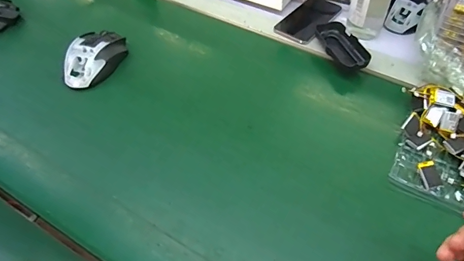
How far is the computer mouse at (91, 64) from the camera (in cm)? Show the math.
Edge pixels: (65, 54), (127, 54)
Physical size ≈ 9.7 cm
Apparent size = 127 - 65 = 62 px
Focal length ≈ 340 px
Depth = focal length * physical size / apparent size = 340 * 9.7 / 62 = 53.2 cm
